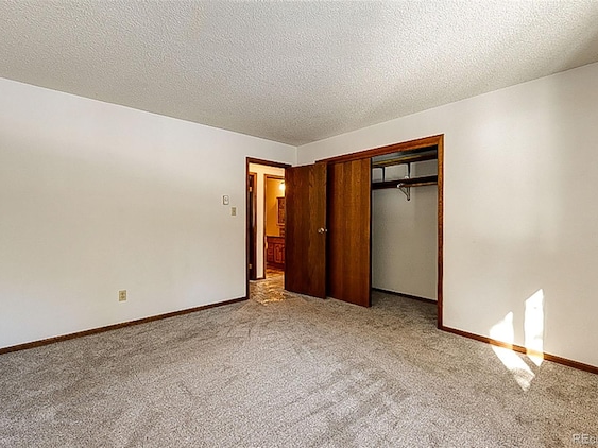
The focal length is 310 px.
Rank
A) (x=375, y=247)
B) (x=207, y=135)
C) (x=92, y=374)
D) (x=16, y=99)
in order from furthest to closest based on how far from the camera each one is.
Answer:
(x=375, y=247) > (x=207, y=135) > (x=16, y=99) > (x=92, y=374)

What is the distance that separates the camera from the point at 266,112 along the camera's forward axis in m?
3.40

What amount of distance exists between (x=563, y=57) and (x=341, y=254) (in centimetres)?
297

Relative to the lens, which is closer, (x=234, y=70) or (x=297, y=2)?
(x=297, y=2)

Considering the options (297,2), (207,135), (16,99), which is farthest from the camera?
(207,135)

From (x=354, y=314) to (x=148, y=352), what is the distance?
2.21m

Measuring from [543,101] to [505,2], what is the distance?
128cm

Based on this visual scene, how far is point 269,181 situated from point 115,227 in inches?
179

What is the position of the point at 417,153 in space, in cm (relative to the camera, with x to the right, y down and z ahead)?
(167, -99, 430)

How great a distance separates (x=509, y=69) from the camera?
2414mm

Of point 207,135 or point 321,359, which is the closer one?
point 321,359

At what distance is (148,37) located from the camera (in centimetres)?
201

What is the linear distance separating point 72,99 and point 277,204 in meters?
4.75

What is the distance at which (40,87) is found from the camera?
9.11 ft

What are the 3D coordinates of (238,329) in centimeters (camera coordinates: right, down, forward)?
(-62, 109, 319)

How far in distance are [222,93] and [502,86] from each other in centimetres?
255

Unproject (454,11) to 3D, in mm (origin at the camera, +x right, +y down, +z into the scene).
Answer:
(876, -1202, 1731)

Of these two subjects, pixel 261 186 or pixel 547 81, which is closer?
pixel 547 81

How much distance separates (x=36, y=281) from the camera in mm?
2758

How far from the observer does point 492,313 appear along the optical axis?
2.85 metres

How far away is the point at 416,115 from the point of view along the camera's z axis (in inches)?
135

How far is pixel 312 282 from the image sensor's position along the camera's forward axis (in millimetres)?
4545

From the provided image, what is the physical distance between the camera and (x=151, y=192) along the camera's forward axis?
3.47m
